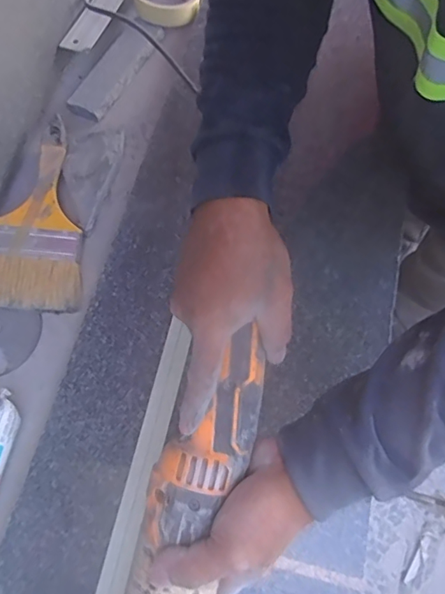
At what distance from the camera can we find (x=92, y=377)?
1.556 feet

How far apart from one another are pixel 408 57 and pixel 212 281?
0.755 feet

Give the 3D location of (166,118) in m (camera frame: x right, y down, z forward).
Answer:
(-0.069, -0.217, 0.577)

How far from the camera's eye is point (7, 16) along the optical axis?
48.2 centimetres

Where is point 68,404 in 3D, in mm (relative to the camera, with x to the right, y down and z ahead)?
(-149, 104, 464)

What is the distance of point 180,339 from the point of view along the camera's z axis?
0.491m

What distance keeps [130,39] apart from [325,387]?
51.3 cm

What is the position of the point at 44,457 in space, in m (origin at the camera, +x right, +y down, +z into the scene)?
(-0.166, 0.149, 0.449)

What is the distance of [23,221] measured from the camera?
0.522 metres

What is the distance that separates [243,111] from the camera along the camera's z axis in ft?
1.015

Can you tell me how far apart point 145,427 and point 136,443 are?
16 millimetres

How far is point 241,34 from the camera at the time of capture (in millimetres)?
325

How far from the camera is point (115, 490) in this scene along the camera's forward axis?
440 millimetres

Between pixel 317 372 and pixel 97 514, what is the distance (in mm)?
244

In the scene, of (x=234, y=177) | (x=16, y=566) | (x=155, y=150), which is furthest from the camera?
(x=155, y=150)

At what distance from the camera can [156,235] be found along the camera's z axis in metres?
0.530

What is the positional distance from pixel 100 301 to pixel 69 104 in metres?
0.277

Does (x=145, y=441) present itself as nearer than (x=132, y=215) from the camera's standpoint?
Yes

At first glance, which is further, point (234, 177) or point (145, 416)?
point (145, 416)

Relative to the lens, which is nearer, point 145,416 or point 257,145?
point 257,145

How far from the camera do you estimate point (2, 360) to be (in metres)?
0.498

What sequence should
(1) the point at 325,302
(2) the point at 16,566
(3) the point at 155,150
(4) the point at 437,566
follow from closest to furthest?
(2) the point at 16,566
(1) the point at 325,302
(3) the point at 155,150
(4) the point at 437,566

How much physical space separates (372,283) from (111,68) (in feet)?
1.407
